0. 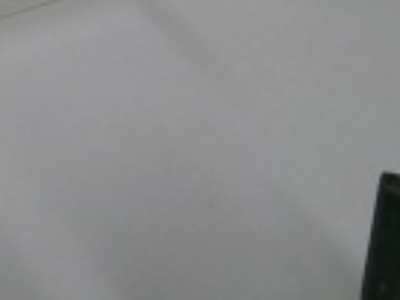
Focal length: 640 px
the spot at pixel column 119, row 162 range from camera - 0.160 m
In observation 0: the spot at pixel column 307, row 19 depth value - 0.199 m
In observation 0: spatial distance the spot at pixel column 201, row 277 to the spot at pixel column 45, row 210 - 0.040 m
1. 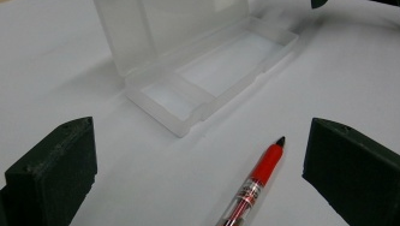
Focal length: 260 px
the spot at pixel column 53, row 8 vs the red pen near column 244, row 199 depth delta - 0.184 m
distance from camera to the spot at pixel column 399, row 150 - 0.236 m
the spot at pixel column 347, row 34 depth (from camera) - 0.392 m
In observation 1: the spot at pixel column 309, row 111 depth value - 0.259 m
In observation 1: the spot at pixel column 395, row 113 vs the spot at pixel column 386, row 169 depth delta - 0.200 m
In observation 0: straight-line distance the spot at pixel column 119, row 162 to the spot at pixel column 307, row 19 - 0.077 m
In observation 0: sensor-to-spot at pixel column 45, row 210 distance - 0.149 m
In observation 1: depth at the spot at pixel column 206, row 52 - 0.313 m
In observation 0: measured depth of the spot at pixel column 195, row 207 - 0.153 m
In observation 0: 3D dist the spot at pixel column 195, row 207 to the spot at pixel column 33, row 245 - 0.039 m
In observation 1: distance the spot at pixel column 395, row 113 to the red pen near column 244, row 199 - 0.201 m
